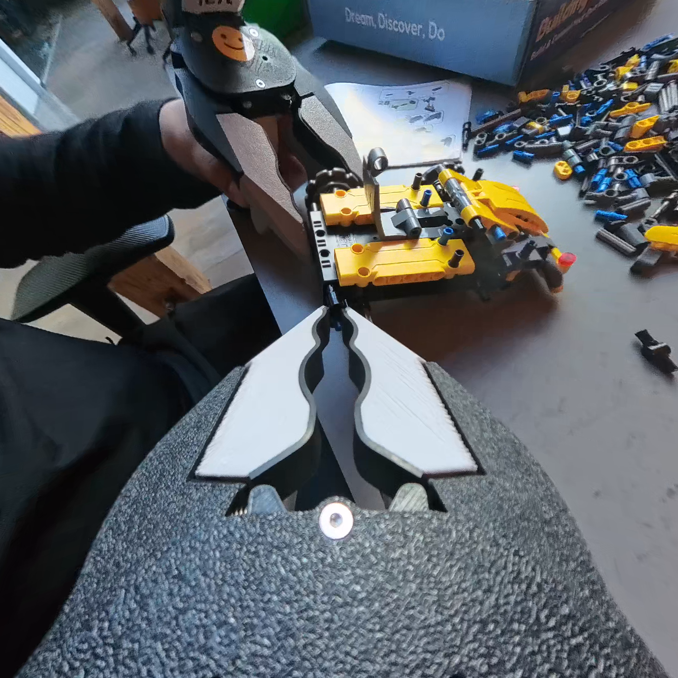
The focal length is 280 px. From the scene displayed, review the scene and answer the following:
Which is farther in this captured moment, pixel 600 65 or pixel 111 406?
pixel 600 65

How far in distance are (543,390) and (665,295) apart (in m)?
0.090

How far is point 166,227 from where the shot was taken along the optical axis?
1.207 feet

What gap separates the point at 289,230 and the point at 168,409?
0.208 m

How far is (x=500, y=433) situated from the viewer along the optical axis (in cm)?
7.3

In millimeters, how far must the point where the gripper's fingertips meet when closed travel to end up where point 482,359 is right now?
94

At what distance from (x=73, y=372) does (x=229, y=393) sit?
0.762 feet

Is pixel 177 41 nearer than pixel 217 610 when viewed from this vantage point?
No

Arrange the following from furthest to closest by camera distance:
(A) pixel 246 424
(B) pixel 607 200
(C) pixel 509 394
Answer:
(B) pixel 607 200 → (C) pixel 509 394 → (A) pixel 246 424

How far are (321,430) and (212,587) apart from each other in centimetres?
14.2

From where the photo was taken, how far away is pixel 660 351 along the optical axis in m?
0.146

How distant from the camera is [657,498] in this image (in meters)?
0.128

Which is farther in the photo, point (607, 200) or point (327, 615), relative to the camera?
point (607, 200)

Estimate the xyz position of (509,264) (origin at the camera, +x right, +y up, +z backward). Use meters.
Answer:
(0.090, 0.039, -0.150)

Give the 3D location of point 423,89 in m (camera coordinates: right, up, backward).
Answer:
(0.089, 0.263, -0.300)

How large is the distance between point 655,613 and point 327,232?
0.224 m

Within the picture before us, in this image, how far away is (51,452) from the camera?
0.607 feet

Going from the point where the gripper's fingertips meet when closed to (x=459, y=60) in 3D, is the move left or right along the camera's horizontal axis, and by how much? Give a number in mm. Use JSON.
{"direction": "right", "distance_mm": 117}

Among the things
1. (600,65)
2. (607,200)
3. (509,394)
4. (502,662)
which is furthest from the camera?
(600,65)

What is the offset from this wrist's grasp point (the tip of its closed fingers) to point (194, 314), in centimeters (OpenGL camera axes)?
(-18.6, 1.7, -21.5)

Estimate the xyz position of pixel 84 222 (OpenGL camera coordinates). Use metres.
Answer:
(-0.241, 0.110, -0.269)

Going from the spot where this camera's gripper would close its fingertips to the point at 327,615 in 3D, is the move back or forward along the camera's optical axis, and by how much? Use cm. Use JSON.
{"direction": "back", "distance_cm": 11.2}

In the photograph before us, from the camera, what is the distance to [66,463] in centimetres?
18.8

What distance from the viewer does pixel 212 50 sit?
0.577 feet

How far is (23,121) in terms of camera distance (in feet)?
2.183

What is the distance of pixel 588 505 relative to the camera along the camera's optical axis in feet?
0.437

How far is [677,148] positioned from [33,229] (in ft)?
1.700
